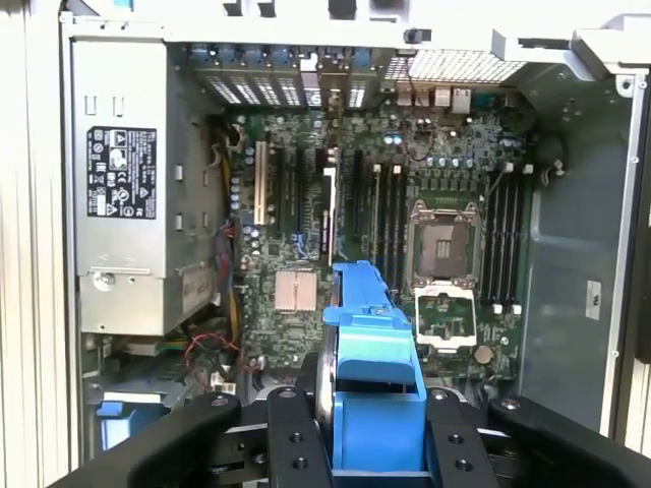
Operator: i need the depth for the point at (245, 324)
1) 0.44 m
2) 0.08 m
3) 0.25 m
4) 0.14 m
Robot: 1
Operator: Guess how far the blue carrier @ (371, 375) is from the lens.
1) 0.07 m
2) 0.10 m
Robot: 2
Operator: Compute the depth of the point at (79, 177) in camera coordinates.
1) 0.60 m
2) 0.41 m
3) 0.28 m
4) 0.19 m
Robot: 3
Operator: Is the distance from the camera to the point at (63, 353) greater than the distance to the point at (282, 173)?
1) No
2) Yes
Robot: 1
